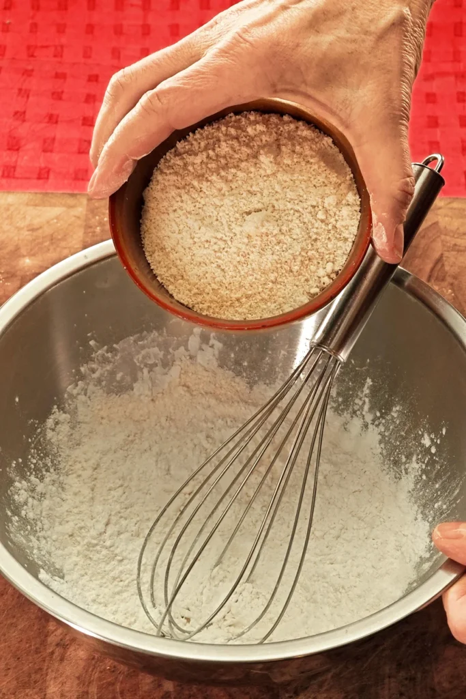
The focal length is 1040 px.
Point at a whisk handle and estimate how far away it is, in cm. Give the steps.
Pixel: (376, 269)
Endpoints: (328, 350), (443, 158)
Span in the image = sqrt((443 - 328)^2 + (350 - 158)^2) = 224 px
Physical span: about 10.7 cm
Depth = focal length * physical span / span in the image = 1040 * 10.7 / 224 = 49.7 cm
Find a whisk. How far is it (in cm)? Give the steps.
Pixel: (263, 482)
Endpoints: (179, 636), (437, 157)
Span in the image = sqrt((437 - 179)^2 + (636 - 157)^2) = 544 px
Physical span: about 27.7 cm
Depth = focal length * physical span / span in the image = 1040 * 27.7 / 544 = 53.0 cm
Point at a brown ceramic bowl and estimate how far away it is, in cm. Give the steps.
Pixel: (134, 204)
Endpoints: (113, 237), (369, 204)
Span in the image = sqrt((369 - 113)^2 + (237 - 204)^2) = 258 px
Physical span: about 11.3 cm
Depth = focal length * physical span / span in the image = 1040 * 11.3 / 258 = 45.6 cm
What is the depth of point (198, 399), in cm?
59.4
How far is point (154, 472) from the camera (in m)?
0.569
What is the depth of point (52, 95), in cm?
70.9
